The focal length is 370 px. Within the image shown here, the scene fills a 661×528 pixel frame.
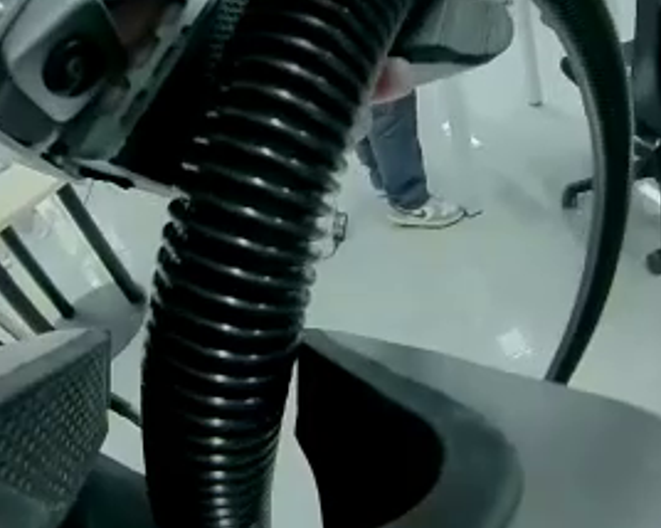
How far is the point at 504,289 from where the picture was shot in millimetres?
1239

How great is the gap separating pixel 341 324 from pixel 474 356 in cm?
42.3

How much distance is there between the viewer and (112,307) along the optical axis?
162.9 cm

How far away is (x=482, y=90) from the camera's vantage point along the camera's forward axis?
6.941 feet

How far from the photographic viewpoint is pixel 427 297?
4.293 feet

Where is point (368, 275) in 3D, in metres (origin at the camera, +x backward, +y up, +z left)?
(-1.449, -0.042, -0.140)

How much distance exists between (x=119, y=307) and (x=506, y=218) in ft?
5.515

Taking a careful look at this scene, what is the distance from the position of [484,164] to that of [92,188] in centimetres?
310.6

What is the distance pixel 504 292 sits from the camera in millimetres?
1235

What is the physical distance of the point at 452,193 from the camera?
5.272ft

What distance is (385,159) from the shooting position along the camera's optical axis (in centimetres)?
144.8

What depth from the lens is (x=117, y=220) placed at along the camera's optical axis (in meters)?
2.338

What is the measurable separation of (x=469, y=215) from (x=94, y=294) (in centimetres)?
178.4

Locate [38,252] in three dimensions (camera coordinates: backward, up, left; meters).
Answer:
(-2.269, -0.049, 2.134)

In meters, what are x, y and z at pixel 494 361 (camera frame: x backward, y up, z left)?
(-1.098, -0.278, -0.455)

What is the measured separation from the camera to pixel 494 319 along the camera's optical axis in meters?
1.182
